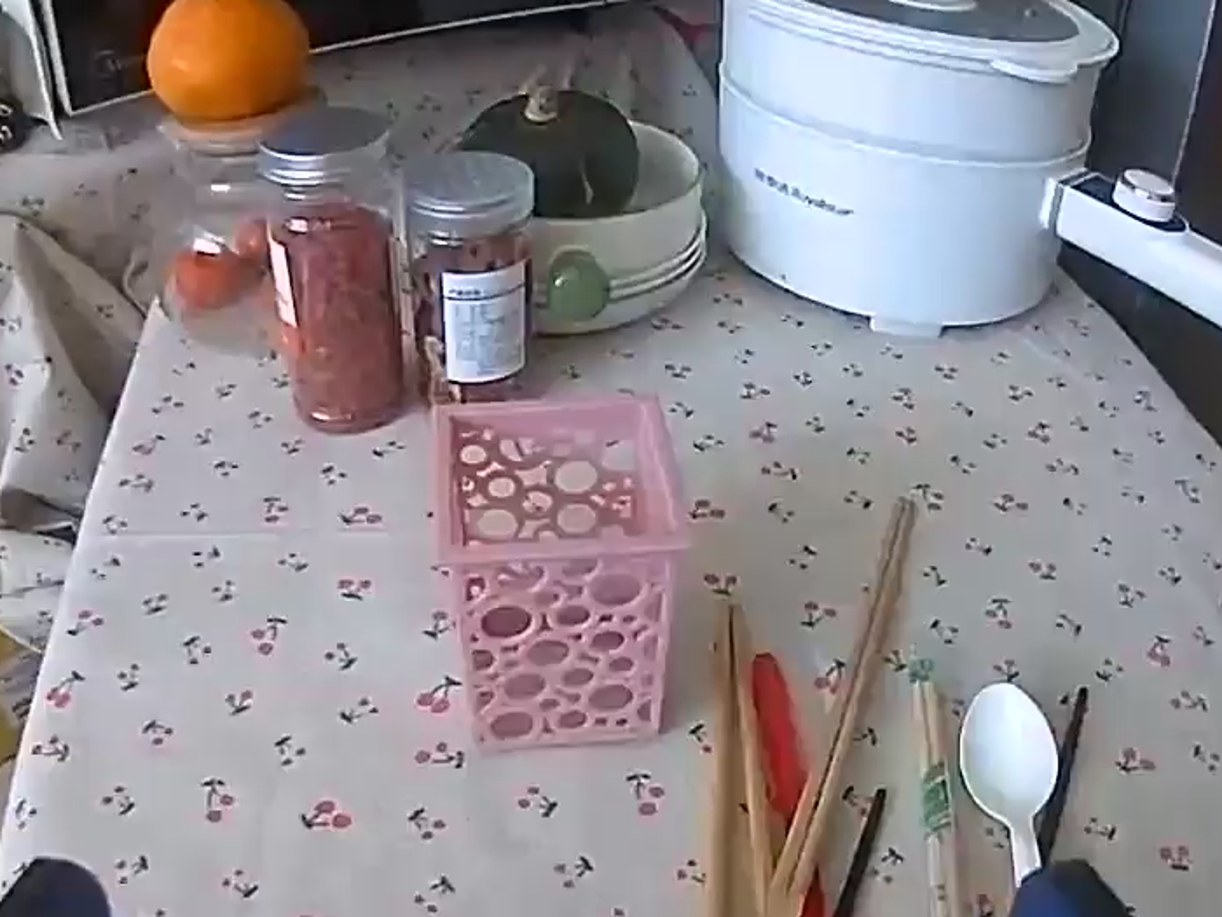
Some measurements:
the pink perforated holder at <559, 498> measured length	11.8 cm
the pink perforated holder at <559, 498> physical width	7.0 cm
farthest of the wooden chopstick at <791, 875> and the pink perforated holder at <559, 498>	the pink perforated holder
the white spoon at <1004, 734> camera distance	36.2 cm
